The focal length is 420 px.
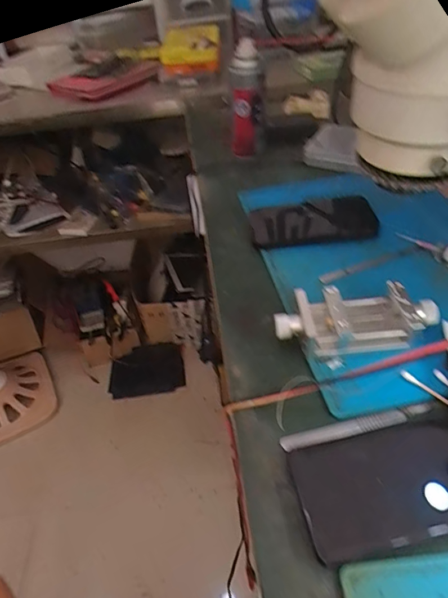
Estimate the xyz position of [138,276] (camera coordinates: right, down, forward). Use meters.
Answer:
(-0.302, -0.080, 1.489)

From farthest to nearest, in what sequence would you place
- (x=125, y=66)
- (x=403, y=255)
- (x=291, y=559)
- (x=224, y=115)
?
(x=125, y=66), (x=224, y=115), (x=403, y=255), (x=291, y=559)

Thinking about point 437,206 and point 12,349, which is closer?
point 437,206

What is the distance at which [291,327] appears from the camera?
0.371 meters

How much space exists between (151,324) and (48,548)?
2.015 ft

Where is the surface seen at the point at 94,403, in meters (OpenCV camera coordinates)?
(-0.378, 0.305, 1.238)

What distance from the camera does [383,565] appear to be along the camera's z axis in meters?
0.253

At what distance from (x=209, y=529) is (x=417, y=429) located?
81.8cm

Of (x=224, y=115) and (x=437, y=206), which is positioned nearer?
(x=437, y=206)

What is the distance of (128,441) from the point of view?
1151mm

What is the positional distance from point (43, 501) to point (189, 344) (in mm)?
572

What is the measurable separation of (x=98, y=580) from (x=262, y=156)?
0.958 m

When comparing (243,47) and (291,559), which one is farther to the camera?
(243,47)

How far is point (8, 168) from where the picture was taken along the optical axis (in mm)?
981

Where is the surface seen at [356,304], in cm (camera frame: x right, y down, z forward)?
(12.0, 0.5, 38.4)

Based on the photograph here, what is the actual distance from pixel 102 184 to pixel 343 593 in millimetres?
947

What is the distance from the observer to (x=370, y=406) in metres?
0.329

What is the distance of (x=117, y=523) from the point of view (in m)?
1.007

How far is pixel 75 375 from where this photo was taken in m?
1.285

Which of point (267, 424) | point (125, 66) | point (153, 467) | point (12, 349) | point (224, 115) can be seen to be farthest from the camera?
point (12, 349)

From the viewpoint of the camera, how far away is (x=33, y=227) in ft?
3.176

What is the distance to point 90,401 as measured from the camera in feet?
4.073

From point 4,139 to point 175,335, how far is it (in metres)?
0.702
